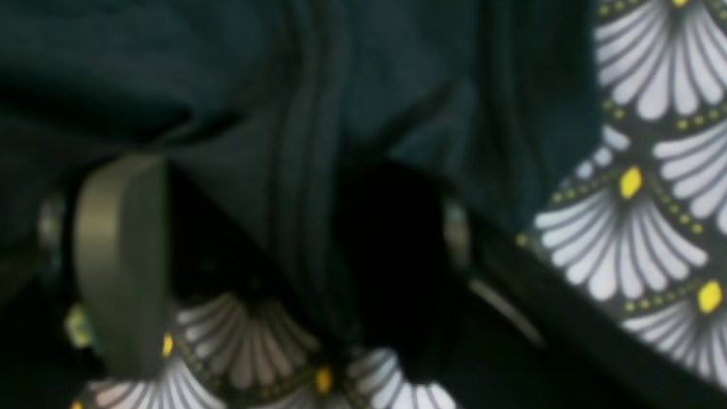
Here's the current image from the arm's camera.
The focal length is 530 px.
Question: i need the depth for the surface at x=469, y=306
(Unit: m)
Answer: That's 0.080 metres.

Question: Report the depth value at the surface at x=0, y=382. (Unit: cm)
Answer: Estimated at 5.9 centimetres.

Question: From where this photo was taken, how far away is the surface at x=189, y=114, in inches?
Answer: I'd estimate 4.2 inches.

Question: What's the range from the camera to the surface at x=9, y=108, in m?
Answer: I'd estimate 0.103 metres.

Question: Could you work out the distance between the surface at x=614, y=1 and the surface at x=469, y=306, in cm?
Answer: 8.3 centimetres

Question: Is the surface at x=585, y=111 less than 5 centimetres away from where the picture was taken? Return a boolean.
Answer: False

